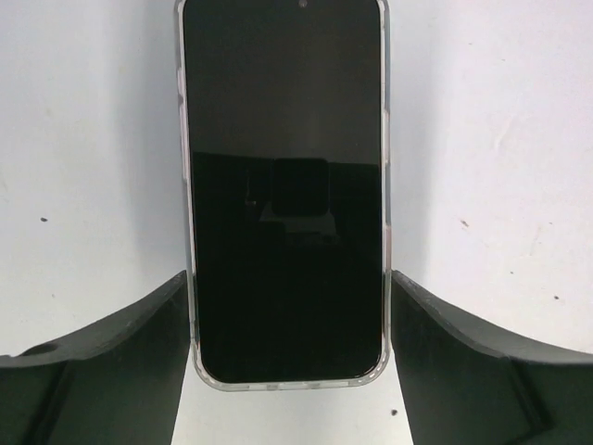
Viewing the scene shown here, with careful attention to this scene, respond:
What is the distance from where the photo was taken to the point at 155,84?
0.144m

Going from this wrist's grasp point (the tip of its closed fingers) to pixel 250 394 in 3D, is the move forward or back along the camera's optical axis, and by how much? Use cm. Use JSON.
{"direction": "forward", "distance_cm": 3.0}

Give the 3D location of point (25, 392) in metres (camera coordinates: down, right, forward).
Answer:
(0.024, -0.039, 0.052)

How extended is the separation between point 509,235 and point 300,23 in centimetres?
11.8

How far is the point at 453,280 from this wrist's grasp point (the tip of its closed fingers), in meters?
0.070

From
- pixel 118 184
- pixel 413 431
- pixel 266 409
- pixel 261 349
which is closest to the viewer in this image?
pixel 413 431

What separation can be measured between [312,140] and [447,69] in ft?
0.199

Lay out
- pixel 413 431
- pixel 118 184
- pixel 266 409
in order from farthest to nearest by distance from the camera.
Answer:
pixel 266 409 → pixel 118 184 → pixel 413 431

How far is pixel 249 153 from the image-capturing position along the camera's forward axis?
4.97 inches

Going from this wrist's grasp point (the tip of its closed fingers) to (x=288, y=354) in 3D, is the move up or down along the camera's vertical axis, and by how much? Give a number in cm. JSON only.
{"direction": "down", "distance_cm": 2.9}

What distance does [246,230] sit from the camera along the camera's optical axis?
129 mm

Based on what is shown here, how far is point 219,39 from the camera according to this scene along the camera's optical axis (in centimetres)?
12.1

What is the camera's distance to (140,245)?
0.531 ft

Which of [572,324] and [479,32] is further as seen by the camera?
[572,324]

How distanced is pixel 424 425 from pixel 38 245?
174 mm

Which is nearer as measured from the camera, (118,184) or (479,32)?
(479,32)

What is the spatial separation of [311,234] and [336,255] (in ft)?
0.039

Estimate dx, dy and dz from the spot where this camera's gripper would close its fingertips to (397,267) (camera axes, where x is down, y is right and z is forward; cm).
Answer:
(0.1, 4.4, 0.8)

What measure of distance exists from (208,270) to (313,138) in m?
0.059

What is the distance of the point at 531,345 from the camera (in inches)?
2.67

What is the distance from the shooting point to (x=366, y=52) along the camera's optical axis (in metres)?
0.124

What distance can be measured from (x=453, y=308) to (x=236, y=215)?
0.076 metres

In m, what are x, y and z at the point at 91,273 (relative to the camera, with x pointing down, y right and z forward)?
(0.022, -0.097, 0.166)

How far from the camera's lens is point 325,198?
0.423 ft

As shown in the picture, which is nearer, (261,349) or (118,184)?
(261,349)

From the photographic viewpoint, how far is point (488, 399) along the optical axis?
0.213ft

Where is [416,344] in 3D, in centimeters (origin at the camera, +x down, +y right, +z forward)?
(3.4, 3.4, 10.5)
